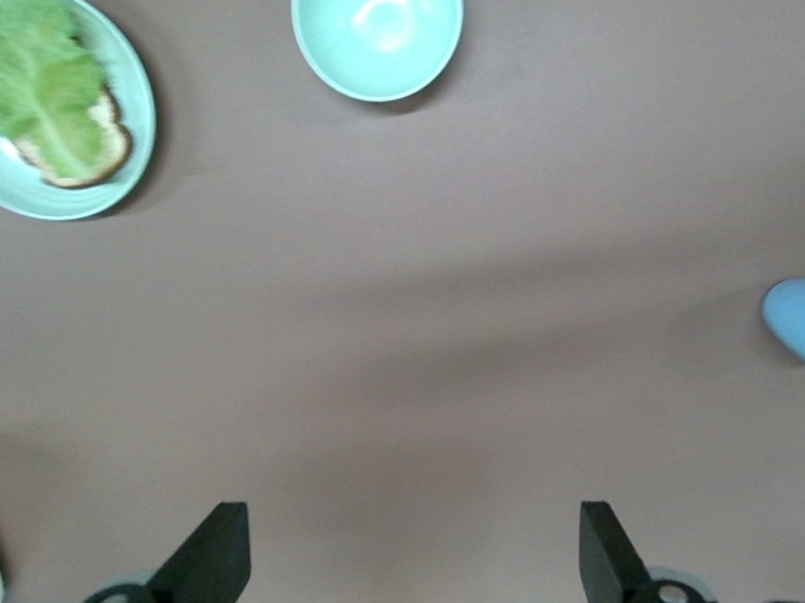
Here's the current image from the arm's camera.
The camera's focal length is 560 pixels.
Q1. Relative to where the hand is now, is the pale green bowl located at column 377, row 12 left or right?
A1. left

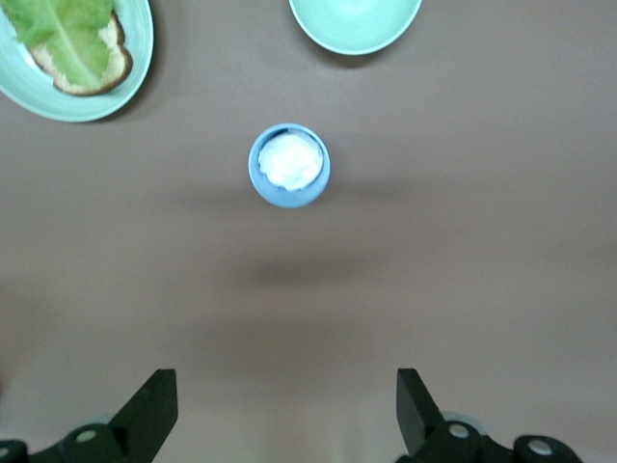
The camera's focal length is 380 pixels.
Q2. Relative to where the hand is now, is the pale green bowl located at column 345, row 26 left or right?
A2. right

